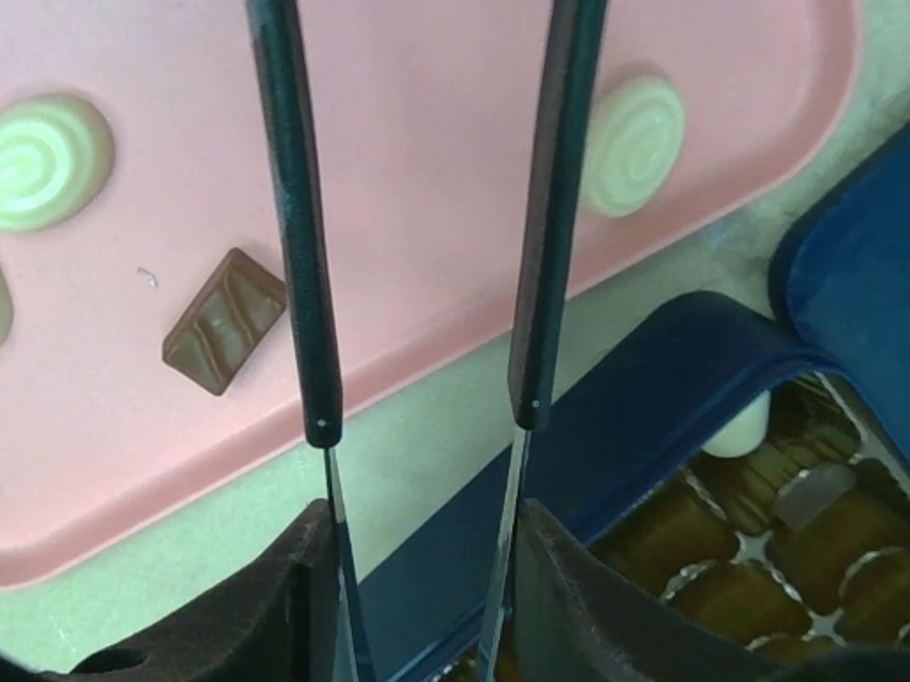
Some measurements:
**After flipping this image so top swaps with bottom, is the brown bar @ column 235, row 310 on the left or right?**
Left

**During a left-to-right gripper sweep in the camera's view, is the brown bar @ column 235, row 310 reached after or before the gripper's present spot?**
Before

